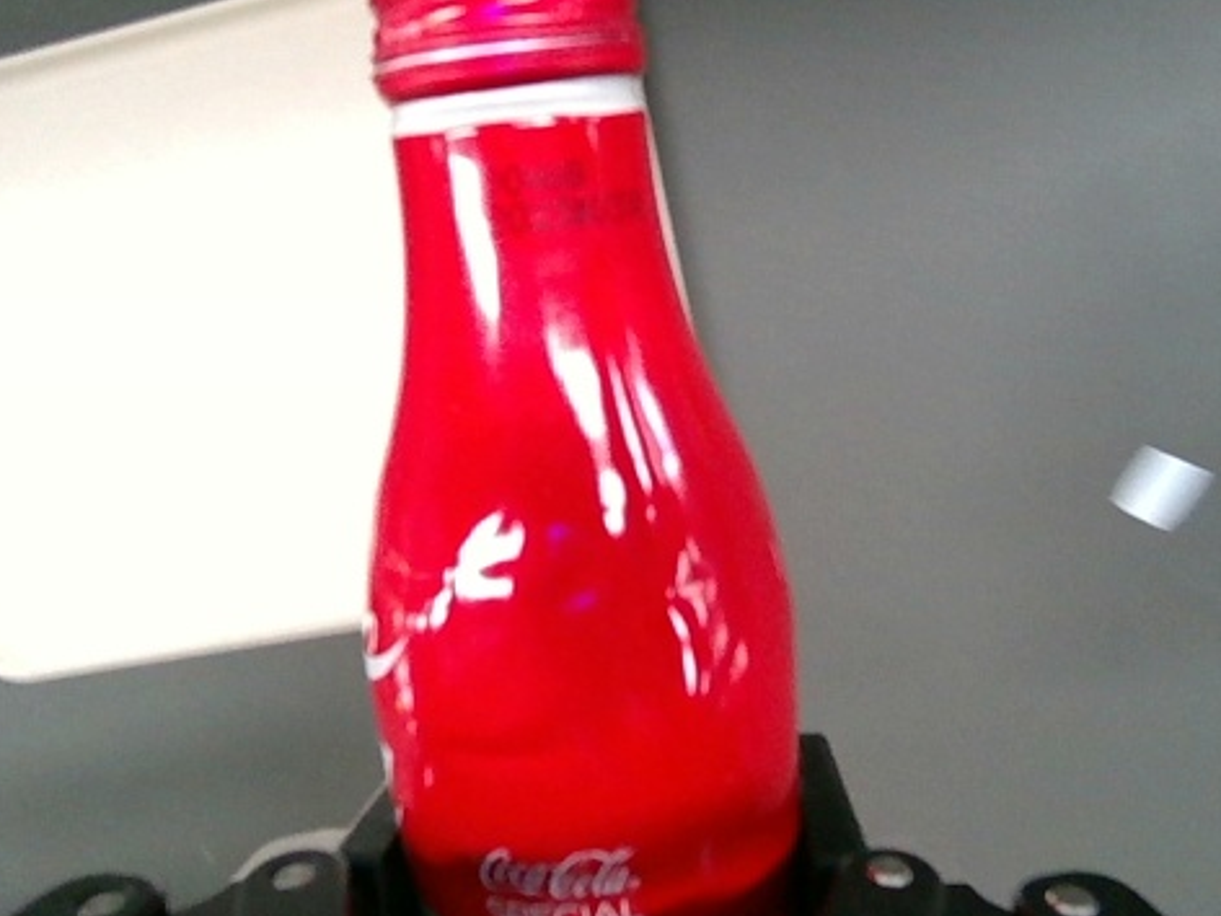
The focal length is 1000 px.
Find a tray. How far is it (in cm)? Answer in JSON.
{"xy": [68, 358], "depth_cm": 44.8}
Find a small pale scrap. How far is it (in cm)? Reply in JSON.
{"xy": [1157, 487], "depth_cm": 40.8}
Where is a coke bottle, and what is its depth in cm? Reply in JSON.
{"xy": [572, 516], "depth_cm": 10.7}
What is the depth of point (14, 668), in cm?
48.4
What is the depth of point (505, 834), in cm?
11.1
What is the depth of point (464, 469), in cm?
10.8
